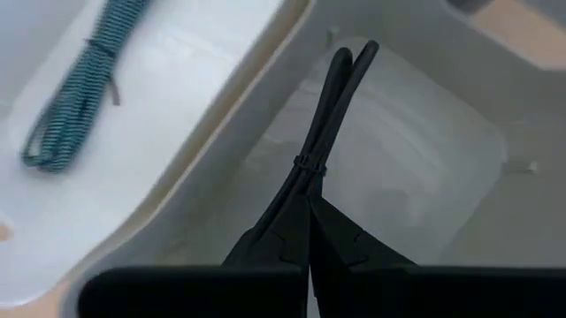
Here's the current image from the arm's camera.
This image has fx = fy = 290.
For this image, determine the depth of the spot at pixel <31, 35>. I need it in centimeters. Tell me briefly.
The depth of the spot at pixel <31, 35> is 17 centimeters.
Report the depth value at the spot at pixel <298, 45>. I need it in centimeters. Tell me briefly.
Seen from the camera, the spot at pixel <298, 45> lies at a depth of 14 centimeters.
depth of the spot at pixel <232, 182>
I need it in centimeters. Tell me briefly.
The camera sees the spot at pixel <232, 182> at a depth of 17 centimeters.
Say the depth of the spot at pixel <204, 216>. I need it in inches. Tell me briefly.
The depth of the spot at pixel <204, 216> is 7 inches.
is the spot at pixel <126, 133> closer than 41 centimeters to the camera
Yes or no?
yes
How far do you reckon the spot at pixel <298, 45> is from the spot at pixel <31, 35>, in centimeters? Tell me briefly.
Between the spot at pixel <298, 45> and the spot at pixel <31, 35>, the distance is 16 centimeters.
